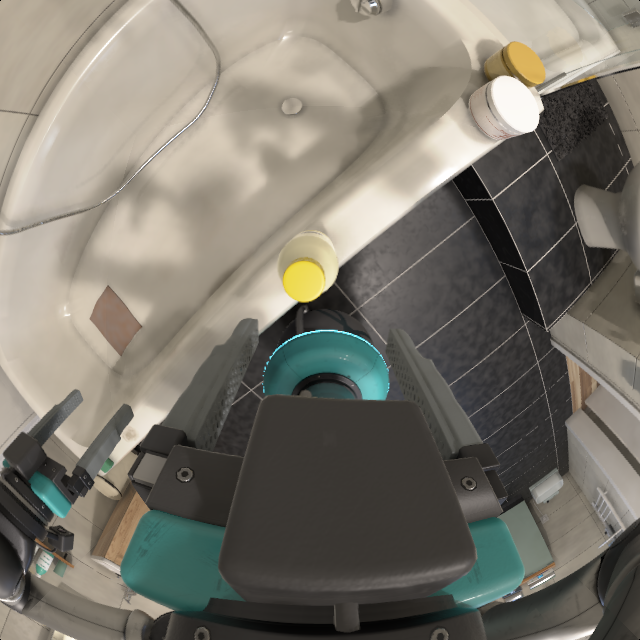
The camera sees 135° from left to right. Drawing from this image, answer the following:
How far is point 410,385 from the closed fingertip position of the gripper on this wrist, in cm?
6.6

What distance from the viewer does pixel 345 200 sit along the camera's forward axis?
1.216 ft

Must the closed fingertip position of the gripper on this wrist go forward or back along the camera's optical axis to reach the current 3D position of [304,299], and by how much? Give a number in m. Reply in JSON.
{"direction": "forward", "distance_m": 0.064}

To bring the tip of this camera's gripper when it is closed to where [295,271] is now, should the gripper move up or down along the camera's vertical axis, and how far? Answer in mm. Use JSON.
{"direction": "up", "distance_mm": 50}

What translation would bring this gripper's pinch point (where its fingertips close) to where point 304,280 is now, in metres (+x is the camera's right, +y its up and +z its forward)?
(-0.015, 0.043, 0.057)

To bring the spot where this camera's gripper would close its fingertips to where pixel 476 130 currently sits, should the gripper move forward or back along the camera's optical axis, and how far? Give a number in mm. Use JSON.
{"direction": "forward", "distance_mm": 140}

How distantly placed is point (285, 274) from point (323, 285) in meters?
0.033

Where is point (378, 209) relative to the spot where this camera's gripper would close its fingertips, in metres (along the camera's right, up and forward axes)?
(0.083, 0.170, 0.199)

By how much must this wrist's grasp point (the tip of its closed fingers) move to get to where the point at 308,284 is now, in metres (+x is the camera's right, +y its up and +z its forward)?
(-0.012, 0.040, 0.059)

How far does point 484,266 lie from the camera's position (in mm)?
957

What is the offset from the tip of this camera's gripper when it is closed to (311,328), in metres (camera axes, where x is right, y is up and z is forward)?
(-0.027, -0.015, 0.631)

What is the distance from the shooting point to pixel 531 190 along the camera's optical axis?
0.658m

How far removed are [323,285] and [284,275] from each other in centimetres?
3.4

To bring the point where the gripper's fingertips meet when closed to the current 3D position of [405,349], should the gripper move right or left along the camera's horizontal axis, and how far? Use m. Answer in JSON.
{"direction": "right", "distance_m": 0.044}

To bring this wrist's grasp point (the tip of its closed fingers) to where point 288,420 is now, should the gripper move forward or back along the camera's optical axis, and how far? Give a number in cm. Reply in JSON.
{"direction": "back", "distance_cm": 12.6}

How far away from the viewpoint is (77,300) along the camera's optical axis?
828mm

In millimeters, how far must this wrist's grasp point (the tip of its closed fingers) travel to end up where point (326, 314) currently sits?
674

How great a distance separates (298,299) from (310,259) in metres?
0.036

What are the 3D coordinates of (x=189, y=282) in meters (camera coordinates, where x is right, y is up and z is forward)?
(-0.426, 0.122, 0.814)

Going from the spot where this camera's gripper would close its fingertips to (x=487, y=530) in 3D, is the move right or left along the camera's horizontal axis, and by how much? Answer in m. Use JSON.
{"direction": "right", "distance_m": 0.033}
